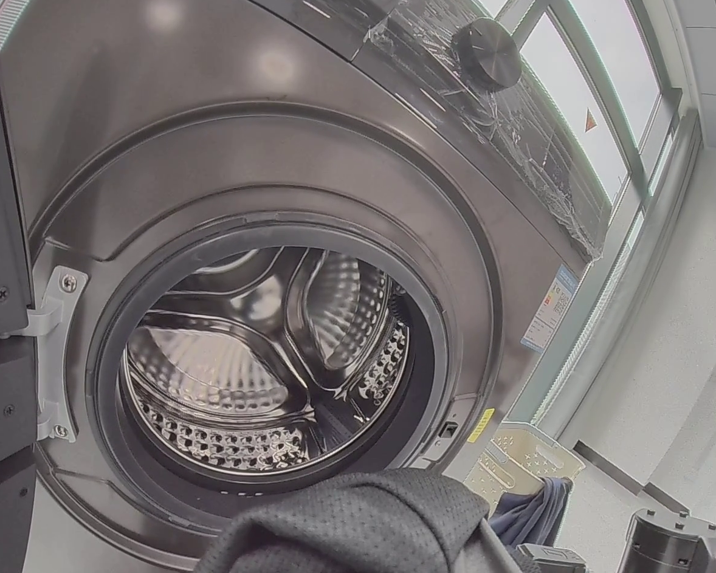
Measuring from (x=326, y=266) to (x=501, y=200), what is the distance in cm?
34.5

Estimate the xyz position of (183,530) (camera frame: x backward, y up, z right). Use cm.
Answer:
(-24.3, -22.8, -18.7)

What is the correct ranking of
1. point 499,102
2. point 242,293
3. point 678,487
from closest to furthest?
point 499,102, point 242,293, point 678,487

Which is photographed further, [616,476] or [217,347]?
[616,476]

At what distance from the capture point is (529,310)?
0.336 m

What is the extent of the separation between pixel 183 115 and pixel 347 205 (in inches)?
4.83

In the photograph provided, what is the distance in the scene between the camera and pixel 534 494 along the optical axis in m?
0.516

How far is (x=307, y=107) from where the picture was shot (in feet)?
0.643

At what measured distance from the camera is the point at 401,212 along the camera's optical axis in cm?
24.8

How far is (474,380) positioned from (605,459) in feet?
6.989

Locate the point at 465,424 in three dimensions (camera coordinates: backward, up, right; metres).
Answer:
(-0.358, -0.175, 0.133)

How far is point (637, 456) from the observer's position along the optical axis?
1.320m

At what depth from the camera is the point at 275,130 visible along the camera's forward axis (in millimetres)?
197

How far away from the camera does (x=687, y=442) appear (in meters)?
1.191

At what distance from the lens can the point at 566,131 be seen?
0.908ft

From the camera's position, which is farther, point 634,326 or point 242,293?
point 634,326

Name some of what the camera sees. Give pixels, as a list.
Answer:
- cloth (332, 549)

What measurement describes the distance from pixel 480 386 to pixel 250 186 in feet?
1.043
